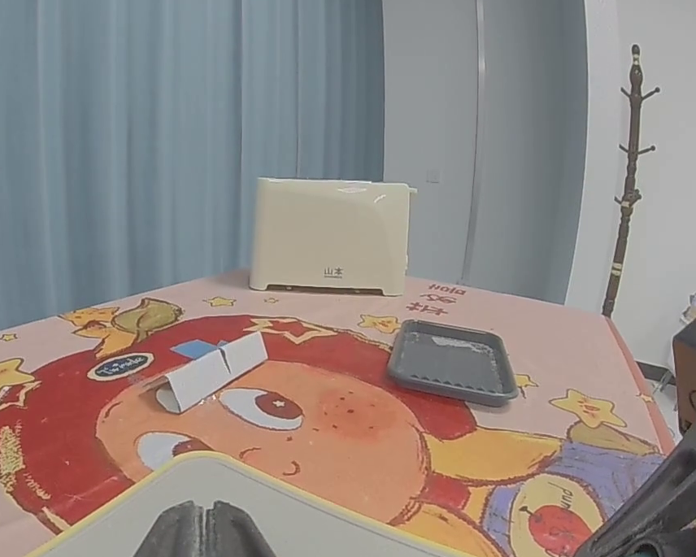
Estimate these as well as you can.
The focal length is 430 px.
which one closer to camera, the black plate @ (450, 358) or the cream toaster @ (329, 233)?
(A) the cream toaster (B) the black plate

(B)

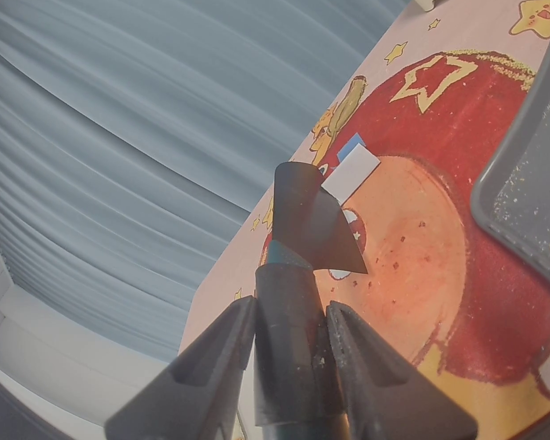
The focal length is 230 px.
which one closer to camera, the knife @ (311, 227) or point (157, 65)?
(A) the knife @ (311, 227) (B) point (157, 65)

(A)

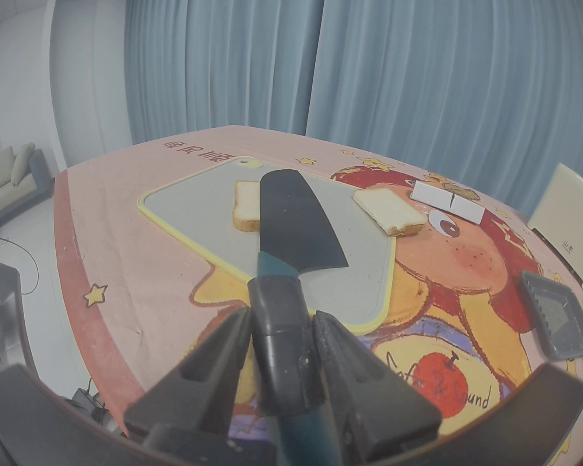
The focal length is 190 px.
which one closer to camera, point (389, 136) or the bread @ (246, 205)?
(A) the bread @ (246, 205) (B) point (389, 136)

(A)

